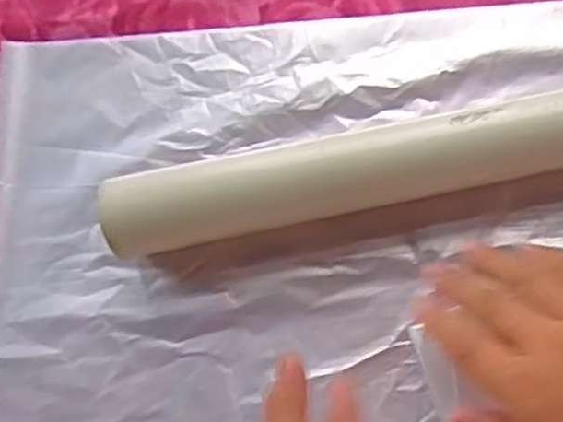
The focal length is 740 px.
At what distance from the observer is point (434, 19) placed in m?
0.401

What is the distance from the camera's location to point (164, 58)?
0.430 m

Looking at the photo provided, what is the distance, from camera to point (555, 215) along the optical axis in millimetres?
355

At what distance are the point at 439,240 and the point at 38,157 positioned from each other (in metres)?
0.212

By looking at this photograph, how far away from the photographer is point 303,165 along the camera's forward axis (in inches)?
13.83

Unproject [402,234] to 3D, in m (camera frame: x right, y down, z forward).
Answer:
(0.063, 0.012, 0.375)

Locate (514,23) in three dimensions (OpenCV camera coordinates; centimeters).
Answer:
(12.9, -10.5, 38.9)

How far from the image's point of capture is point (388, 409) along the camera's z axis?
353 millimetres

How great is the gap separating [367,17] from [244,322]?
0.176 metres

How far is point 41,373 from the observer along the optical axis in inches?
15.63

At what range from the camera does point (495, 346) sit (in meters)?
0.287

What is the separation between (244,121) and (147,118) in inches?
2.04

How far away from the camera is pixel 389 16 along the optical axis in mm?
407

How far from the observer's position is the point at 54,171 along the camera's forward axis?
16.68 inches

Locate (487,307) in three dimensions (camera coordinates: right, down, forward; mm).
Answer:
(87, 41, 301)
